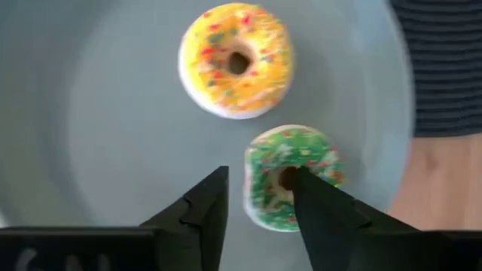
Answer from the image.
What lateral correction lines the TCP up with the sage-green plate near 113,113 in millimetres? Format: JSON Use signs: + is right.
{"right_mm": -78}
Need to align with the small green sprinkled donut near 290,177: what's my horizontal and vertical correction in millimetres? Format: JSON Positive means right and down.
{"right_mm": 11, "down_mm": -3}
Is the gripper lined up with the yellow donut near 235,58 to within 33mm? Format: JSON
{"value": false}
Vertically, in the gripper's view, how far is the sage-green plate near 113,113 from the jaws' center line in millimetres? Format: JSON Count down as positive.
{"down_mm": -24}
